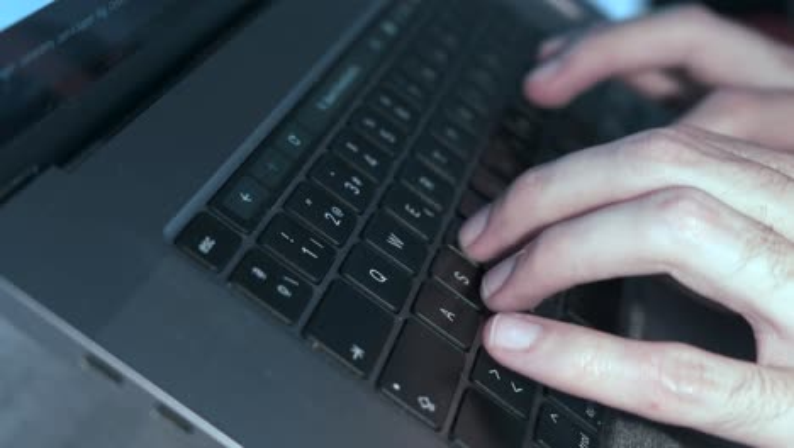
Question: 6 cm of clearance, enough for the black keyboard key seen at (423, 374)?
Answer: Yes

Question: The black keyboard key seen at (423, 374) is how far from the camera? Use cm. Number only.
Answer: 28.2

